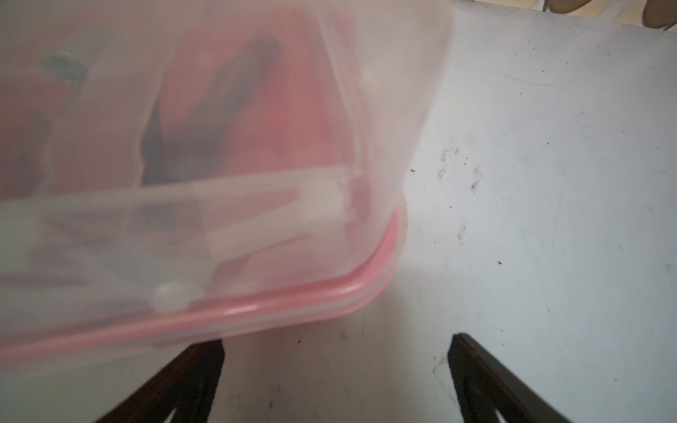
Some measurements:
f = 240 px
depth at the spot at <172, 400>: 6.8 centimetres
depth at the spot at <563, 14>: 30.4 centimetres
depth at the spot at <457, 388>: 8.9 centimetres
depth at the spot at <438, 169>: 17.3 centimetres
depth at the spot at <598, 86>: 23.4 centimetres
depth at the spot at <515, 378>: 6.9 centimetres
